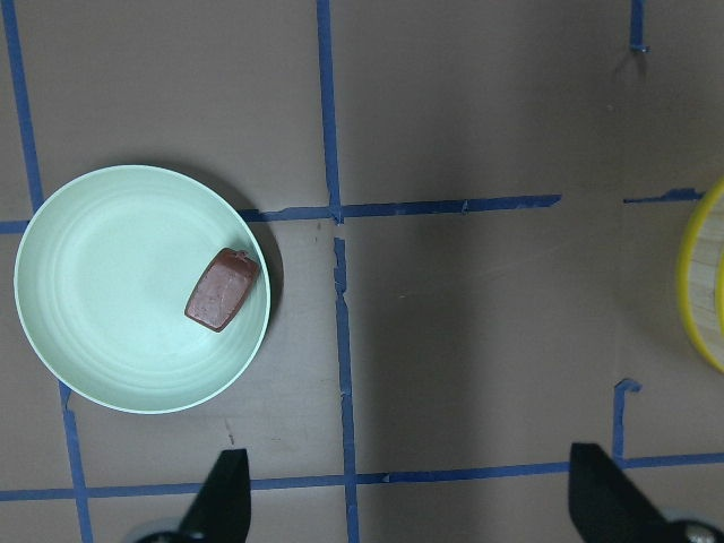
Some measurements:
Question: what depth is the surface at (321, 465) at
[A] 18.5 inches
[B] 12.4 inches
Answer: A

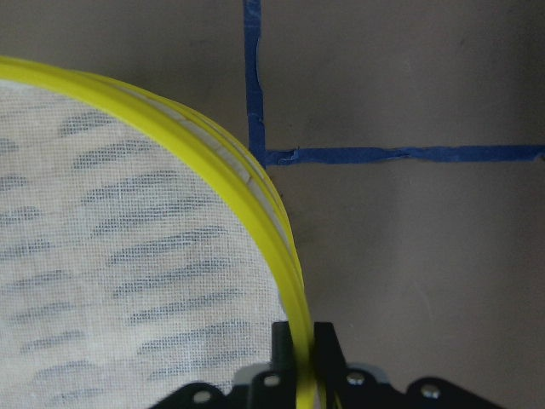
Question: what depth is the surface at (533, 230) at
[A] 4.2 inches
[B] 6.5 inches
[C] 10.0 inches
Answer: C

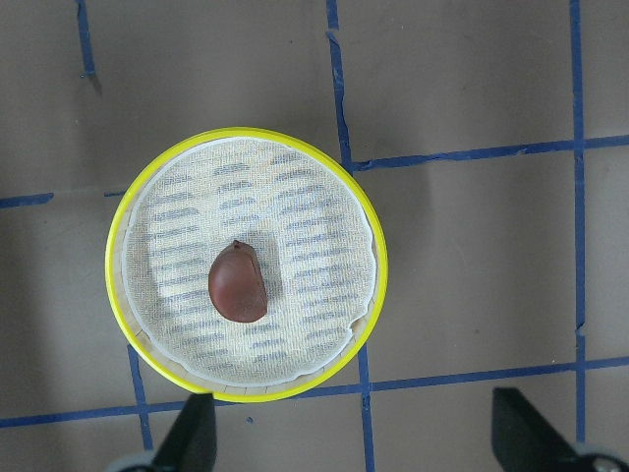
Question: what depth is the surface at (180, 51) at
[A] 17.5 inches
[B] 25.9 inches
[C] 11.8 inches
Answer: A

